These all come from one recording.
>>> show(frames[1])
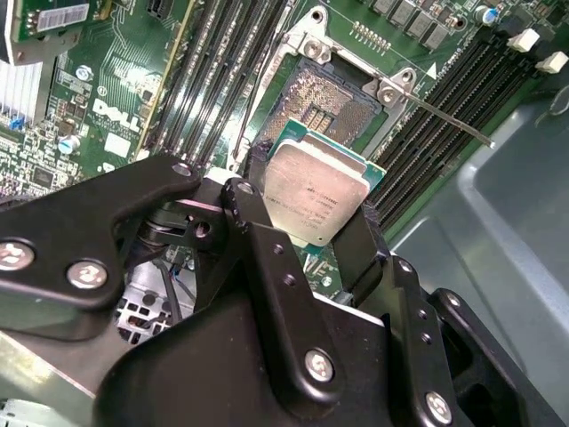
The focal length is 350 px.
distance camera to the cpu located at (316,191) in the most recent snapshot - 0.15 meters.
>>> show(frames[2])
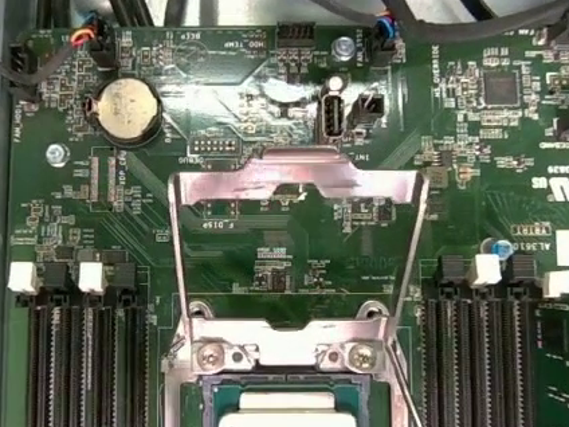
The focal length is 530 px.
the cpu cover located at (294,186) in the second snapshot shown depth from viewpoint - 0.18 meters.
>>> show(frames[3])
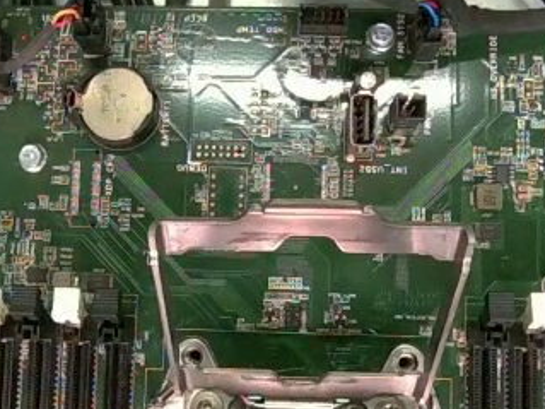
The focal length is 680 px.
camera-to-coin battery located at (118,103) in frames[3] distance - 0.18 meters.
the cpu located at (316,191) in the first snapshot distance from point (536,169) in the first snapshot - 0.11 meters.
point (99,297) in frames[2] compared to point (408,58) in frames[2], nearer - Point (99,297) in frames[2].
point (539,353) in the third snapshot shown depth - 0.17 meters.
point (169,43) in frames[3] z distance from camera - 0.19 meters.
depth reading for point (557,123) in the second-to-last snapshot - 0.18 meters.
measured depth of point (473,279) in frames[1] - 0.17 meters.
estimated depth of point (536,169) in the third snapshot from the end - 0.17 meters.
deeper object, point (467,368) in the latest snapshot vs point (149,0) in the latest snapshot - Point (149,0) in the latest snapshot.
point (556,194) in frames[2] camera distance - 0.18 meters.
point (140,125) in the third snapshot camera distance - 0.18 meters.
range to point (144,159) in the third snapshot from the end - 0.10 meters.
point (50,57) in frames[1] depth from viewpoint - 0.14 meters.
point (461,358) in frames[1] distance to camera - 0.10 meters.
